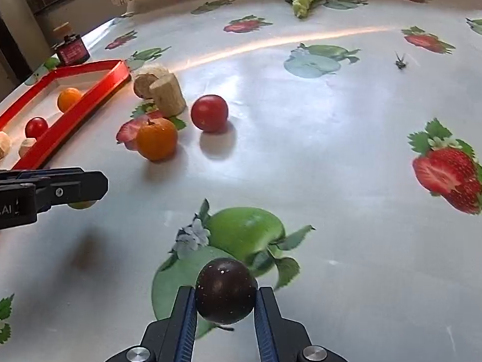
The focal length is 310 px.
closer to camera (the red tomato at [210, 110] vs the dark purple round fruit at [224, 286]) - The dark purple round fruit.
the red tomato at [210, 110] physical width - 3 centimeters.
